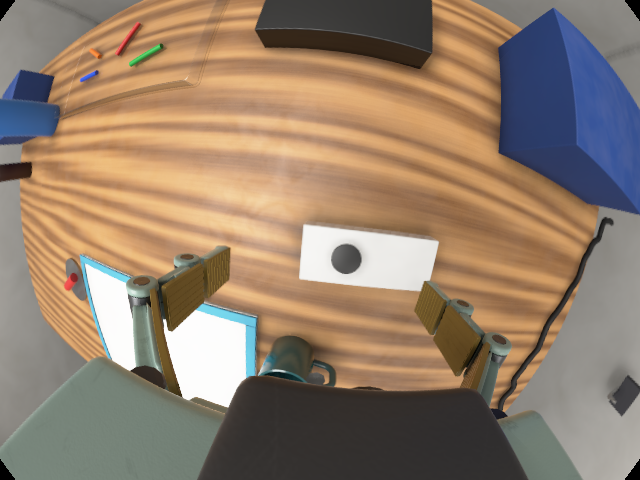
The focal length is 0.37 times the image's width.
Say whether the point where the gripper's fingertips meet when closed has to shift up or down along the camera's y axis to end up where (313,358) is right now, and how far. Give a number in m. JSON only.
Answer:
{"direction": "down", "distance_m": 0.147}

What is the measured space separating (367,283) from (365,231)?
6.6 centimetres

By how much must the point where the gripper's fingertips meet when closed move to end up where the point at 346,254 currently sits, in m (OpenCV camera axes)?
(0.026, -0.020, 0.068)

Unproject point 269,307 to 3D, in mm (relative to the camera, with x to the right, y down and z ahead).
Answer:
(-76, 101, 336)

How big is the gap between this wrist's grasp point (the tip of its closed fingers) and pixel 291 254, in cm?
12.1

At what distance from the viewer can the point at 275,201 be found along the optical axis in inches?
11.75

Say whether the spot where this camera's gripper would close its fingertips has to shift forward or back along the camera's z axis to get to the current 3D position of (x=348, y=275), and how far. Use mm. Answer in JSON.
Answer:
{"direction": "forward", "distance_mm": 81}

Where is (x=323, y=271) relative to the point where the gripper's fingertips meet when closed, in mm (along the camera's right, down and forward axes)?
(-1, 2, 82)

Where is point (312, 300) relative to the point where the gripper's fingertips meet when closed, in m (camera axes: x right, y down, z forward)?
(-0.016, 0.050, 0.126)

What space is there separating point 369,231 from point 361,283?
66 mm

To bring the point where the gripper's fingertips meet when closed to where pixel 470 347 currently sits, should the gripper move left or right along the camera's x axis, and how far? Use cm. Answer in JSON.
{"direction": "right", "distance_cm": 8.6}

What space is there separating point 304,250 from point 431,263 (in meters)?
0.161

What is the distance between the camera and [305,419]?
1.7 cm

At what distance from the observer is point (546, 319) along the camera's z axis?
314mm

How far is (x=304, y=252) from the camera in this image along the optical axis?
28.0 centimetres

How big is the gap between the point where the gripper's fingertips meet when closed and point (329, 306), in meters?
0.140

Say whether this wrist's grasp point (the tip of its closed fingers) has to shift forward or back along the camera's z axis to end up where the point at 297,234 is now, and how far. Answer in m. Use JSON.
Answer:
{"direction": "forward", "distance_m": 0.105}

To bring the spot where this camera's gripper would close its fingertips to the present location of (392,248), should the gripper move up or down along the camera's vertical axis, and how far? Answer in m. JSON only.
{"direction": "up", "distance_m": 0.026}

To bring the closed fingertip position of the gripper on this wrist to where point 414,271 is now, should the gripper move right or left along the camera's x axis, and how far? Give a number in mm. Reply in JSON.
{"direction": "right", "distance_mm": 114}

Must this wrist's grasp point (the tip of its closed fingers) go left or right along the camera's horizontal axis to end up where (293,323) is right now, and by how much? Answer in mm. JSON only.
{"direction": "left", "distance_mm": 45}
